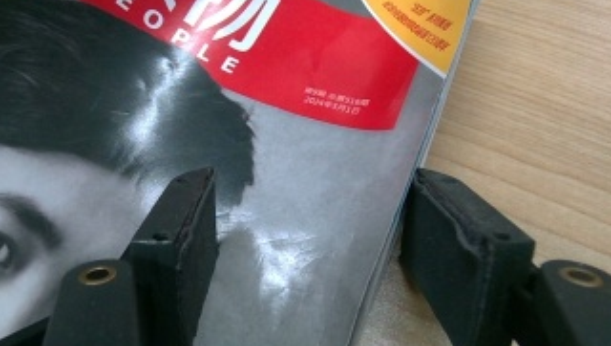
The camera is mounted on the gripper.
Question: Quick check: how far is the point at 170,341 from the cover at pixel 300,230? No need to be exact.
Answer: 4 cm.

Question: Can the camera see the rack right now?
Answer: No.

